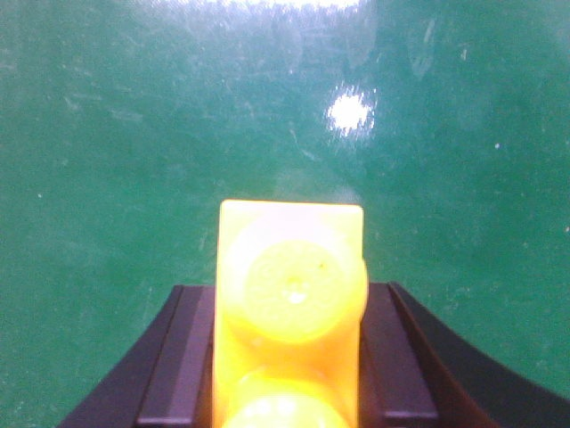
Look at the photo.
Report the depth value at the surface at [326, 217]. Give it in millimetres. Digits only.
98
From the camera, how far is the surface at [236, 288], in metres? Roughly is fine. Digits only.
0.08
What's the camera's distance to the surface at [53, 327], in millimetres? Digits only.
167
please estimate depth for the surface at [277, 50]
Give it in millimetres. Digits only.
179
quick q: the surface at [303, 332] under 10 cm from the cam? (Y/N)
Y
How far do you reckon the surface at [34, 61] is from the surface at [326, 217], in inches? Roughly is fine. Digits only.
6
